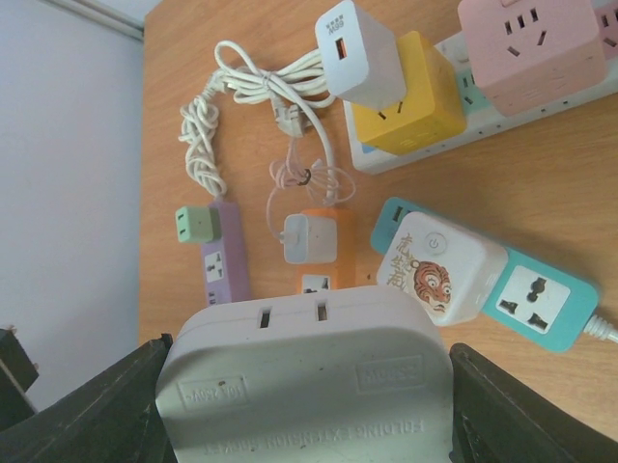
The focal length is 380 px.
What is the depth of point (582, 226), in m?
0.253
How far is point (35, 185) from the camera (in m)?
0.600
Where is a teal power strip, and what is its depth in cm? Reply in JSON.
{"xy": [556, 330], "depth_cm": 23.4}
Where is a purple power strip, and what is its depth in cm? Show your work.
Pixel: (224, 256)
Opposite edges: (202, 254), (244, 249)
Size in pixels = √((244 − 202)² + (254 − 249)²) = 42 px
Actual size ≈ 5.5 cm
Depth = focal length × actual size ÷ size in pixels = 380 × 5.5 ÷ 42 = 49.8 cm
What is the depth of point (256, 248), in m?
0.466
